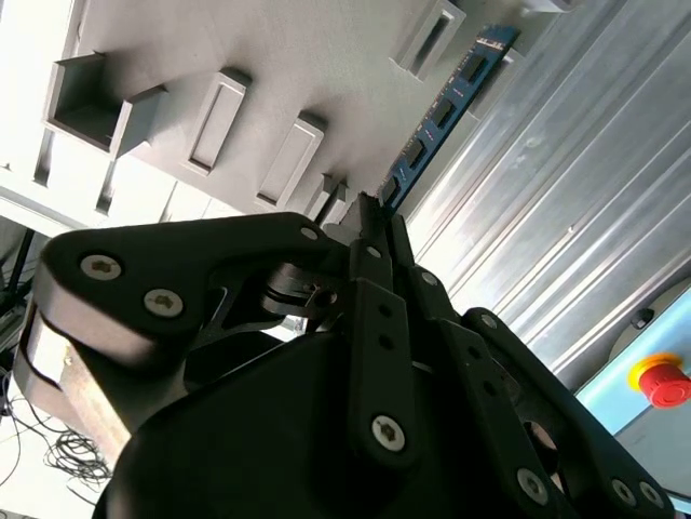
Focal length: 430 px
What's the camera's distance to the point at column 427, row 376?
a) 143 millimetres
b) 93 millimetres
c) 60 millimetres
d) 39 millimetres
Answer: b)
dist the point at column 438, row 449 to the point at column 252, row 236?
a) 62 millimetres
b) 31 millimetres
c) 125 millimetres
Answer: a)
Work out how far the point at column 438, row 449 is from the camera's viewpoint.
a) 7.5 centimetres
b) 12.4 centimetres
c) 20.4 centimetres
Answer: a)
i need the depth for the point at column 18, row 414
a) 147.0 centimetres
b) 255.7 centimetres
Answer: a)
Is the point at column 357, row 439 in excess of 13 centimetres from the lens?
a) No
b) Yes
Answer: a)
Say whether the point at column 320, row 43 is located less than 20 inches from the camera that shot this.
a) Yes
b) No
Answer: a)
